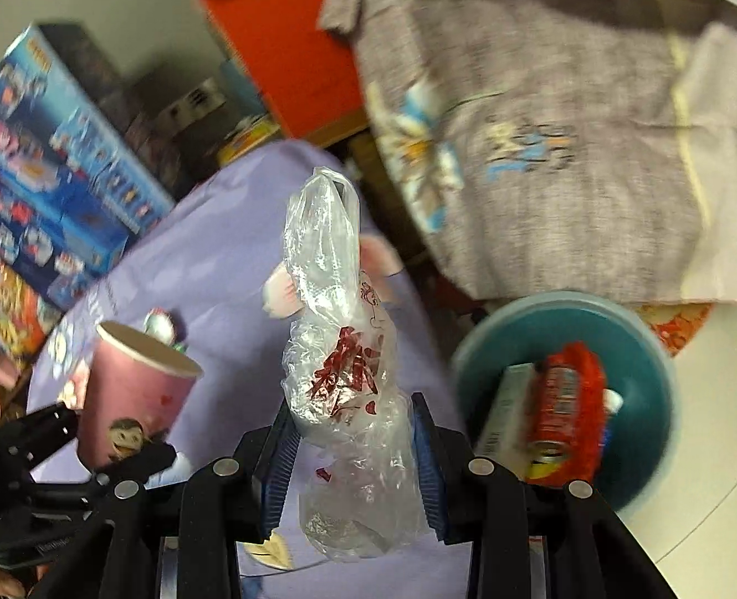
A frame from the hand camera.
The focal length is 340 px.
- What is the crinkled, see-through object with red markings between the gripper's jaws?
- A clear plastic bag
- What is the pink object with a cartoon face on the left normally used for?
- Holding drinks
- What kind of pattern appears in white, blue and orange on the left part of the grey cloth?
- A floral pattern
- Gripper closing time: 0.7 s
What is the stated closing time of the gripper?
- 0.7 s
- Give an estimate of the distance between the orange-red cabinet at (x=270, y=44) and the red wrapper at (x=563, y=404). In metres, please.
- 0.648 m
